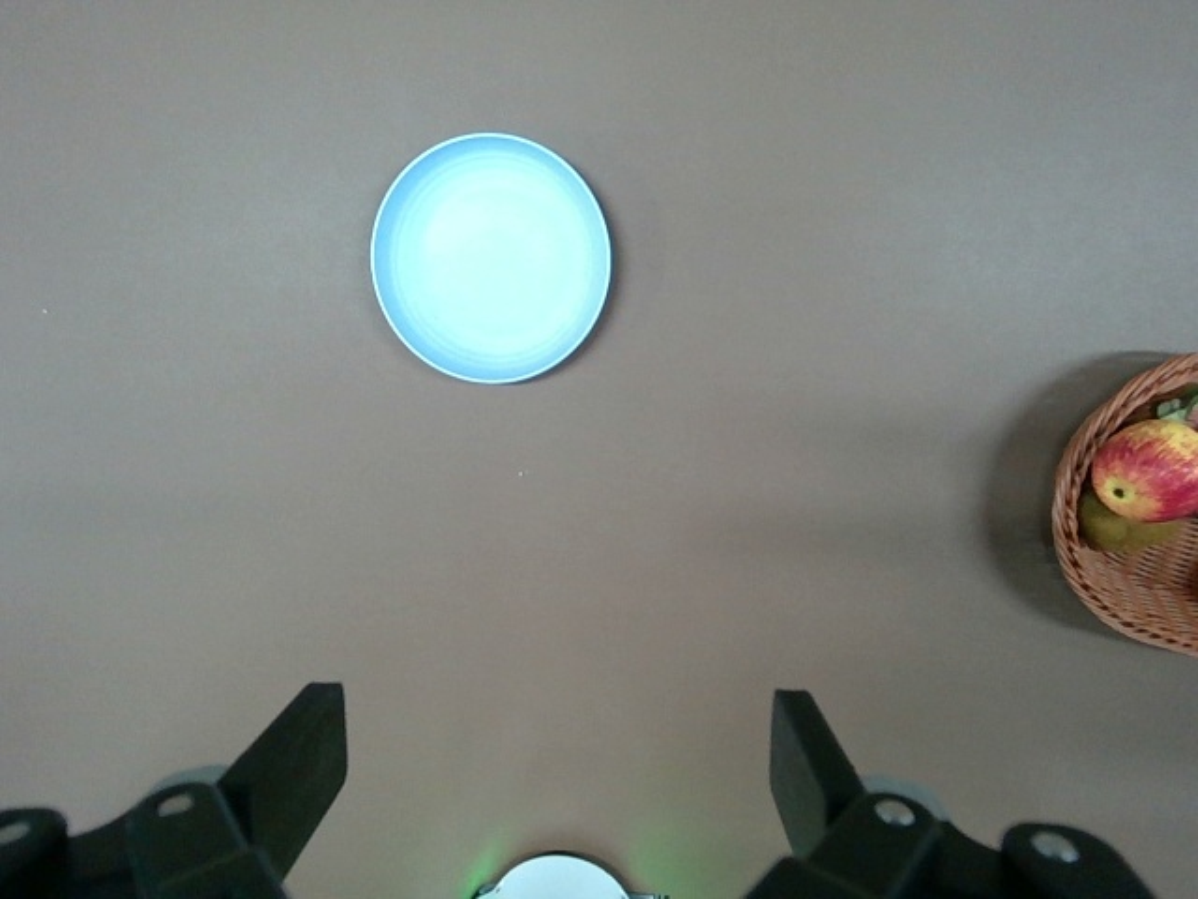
Operator: In the picture, would the blue plate near x=493, y=257 be moved right or left to get to the apple near x=1148, y=471?
Options: right | left
Robot: right
Operator: Is the blue plate near x=493, y=257 less than 0.3 meters wide from edge to edge?
Options: Yes | No
Robot: Yes
Operator: With the basket near x=1095, y=560 as the fixed target, is the blue plate near x=493, y=257 moved down or up in the image?
Options: up | down
Robot: down
Operator: To end up at the basket near x=1095, y=560, should the blue plate near x=493, y=257 be nudged left or right?
Options: right | left
Robot: right
Operator: Which way does the apple near x=1148, y=471 have to go in the picture to reach the blue plate near x=493, y=257? Up or down?
Options: down | up
Robot: up
